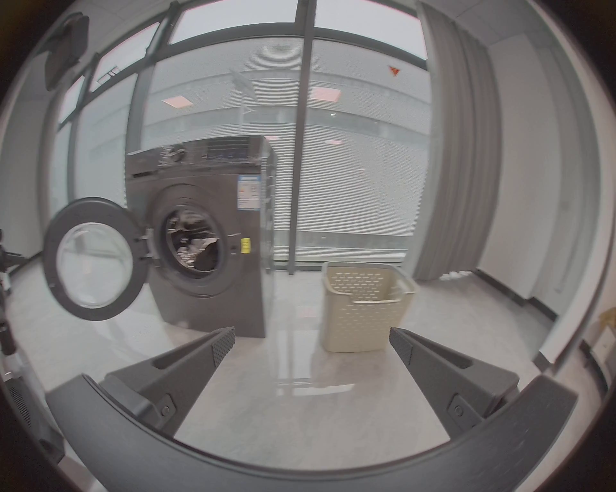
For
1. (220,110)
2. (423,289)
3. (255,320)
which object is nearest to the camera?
(255,320)

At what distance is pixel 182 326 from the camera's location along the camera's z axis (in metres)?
0.67

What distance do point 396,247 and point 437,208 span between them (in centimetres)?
49.2

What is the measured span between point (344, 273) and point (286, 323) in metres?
0.40

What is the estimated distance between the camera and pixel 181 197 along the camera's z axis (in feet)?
1.57

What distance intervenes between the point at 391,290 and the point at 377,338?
252mm

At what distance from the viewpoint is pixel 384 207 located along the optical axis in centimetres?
124.2

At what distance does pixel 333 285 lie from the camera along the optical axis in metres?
0.80

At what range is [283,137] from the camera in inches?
42.65

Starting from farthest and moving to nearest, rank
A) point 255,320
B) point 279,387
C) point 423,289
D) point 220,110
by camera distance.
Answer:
point 423,289 > point 220,110 > point 255,320 > point 279,387

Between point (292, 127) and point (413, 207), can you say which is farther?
point (413, 207)

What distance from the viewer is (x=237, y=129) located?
1030 millimetres

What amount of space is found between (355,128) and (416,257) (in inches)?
43.29

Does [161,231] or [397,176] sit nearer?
[161,231]

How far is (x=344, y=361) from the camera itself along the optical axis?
630mm

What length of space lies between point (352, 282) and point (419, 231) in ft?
2.74

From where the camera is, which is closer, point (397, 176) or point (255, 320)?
point (255, 320)

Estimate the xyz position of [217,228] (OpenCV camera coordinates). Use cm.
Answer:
(-31.0, -5.6, 52.4)

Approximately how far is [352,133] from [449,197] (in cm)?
88.9

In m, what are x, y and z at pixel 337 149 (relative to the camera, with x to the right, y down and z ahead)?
(0.202, -0.667, 1.059)

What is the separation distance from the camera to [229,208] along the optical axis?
498 mm

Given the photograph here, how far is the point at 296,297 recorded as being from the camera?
3.446 ft

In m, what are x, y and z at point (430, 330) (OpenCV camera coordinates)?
(0.710, 0.500, 0.770)
